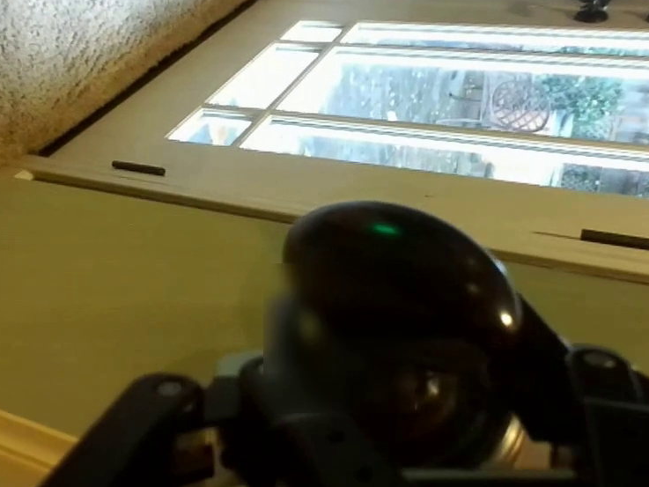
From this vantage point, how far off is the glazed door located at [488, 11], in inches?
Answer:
60.0 in.
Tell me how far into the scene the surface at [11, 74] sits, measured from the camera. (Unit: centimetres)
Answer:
109.9 cm.
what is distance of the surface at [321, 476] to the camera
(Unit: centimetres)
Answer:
8.7 cm.
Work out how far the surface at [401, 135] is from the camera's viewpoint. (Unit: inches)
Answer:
44.4 in.
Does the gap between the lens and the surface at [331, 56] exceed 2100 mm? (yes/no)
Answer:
No.
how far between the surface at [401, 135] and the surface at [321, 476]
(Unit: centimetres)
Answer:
107.0 cm.
